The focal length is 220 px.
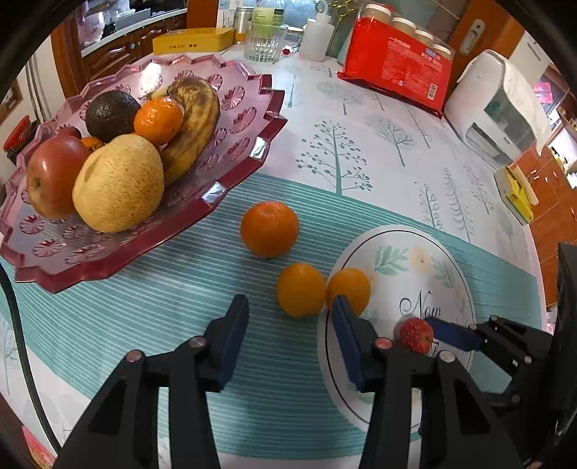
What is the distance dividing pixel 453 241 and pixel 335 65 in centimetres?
46.6

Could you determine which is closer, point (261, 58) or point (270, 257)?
point (270, 257)

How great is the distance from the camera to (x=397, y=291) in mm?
175

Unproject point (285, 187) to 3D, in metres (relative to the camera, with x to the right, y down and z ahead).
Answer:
(-0.002, -0.051, 0.194)

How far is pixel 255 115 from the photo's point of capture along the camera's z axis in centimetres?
15.0

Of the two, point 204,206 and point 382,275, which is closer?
point 204,206

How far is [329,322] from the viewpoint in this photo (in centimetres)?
15.2

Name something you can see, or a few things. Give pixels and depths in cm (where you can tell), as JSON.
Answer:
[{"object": "tangerine", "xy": [158, 120], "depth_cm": 12.0}, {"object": "pear", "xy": [119, 182], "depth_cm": 9.3}, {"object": "striped teal mat", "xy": [144, 307], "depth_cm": 12.9}, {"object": "printed white circle", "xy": [450, 288], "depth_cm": 19.0}, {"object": "apple", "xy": [54, 175]}, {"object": "avocado", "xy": [109, 115]}]

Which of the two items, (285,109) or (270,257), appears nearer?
(270,257)

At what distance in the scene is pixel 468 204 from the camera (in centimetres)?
26.8

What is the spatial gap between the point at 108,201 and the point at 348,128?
0.282 m

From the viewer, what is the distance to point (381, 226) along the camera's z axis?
0.658 ft

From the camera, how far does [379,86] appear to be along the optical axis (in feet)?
1.116

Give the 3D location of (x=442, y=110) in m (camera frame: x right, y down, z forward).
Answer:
(0.459, -0.398, 0.445)

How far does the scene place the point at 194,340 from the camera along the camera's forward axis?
0.077 meters

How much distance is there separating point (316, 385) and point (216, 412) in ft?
0.234

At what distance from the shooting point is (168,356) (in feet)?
0.239

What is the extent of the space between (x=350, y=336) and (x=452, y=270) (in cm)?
19.8
